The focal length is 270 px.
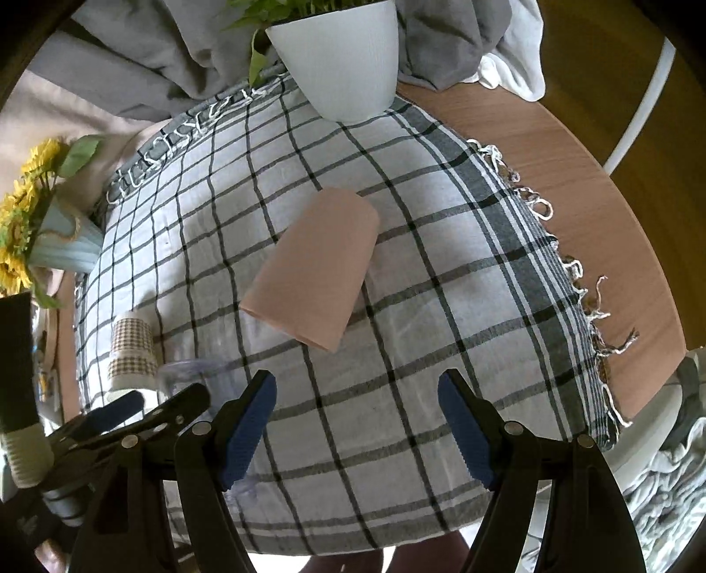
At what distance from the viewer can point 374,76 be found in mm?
218

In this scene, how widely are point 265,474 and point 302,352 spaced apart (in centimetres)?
11.6

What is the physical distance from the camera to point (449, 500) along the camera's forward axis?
0.522ft

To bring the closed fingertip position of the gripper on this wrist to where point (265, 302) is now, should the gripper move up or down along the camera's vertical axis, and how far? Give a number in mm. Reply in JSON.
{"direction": "up", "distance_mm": 37}

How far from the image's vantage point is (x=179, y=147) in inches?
13.61

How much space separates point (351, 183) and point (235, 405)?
0.228 m

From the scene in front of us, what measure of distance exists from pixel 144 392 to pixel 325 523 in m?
0.207

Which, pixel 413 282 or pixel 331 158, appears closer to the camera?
pixel 413 282

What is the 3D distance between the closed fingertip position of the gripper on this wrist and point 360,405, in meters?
0.077

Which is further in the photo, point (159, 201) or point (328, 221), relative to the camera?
point (159, 201)

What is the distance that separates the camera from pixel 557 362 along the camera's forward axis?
6.69 inches

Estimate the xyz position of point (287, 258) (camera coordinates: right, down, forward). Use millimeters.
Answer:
(-43, -29, 167)

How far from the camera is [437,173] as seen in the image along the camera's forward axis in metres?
0.234

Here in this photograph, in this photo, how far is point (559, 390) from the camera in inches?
6.46

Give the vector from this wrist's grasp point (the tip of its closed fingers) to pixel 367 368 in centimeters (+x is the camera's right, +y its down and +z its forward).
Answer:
(0.7, 1.3, 7.1)

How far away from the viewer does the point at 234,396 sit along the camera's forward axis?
0.216 m

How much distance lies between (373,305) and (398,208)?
92 millimetres

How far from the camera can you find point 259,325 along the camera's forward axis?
0.750 ft

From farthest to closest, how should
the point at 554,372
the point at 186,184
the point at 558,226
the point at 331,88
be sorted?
the point at 186,184
the point at 331,88
the point at 558,226
the point at 554,372

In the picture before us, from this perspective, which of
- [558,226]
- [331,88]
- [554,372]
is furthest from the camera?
[331,88]

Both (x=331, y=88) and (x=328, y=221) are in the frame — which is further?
(x=331, y=88)

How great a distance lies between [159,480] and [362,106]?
358 millimetres

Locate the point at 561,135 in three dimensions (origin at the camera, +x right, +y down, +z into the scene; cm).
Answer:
(27.0, -22.1, 22.8)

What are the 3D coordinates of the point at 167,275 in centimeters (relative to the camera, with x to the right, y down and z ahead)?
(-22.9, -3.4, 27.2)

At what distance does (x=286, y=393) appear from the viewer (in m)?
0.208

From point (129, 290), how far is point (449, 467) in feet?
1.420

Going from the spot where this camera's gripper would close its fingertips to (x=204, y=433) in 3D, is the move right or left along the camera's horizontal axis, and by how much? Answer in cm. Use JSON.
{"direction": "left", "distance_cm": 5.0}
